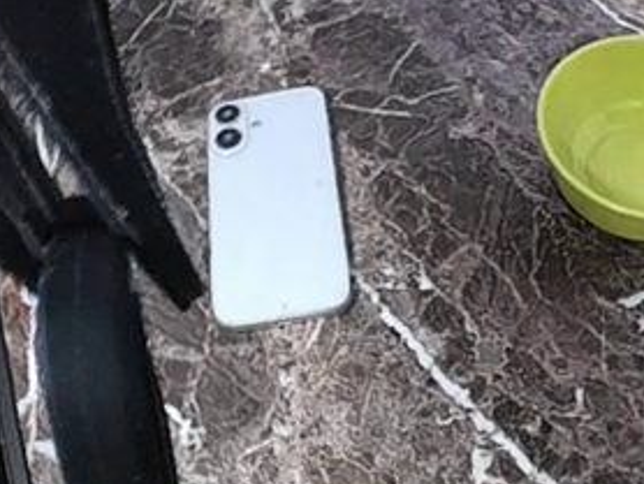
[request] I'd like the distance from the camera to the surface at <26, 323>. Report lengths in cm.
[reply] Depth: 41.4 centimetres.
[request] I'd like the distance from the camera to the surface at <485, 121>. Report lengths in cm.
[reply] Depth: 43.4 centimetres.
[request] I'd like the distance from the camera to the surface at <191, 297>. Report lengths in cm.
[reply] Depth: 12.6 centimetres.
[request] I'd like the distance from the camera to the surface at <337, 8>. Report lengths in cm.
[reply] Depth: 50.0 centimetres.
